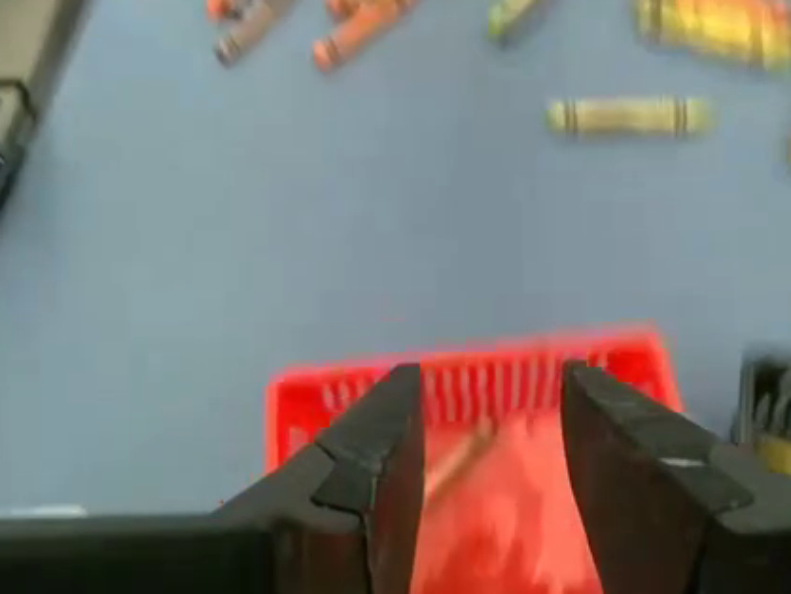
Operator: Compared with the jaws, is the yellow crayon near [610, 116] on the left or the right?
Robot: right
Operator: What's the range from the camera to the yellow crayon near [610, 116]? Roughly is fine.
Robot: 0.35 meters
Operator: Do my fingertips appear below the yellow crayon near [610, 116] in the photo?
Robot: yes
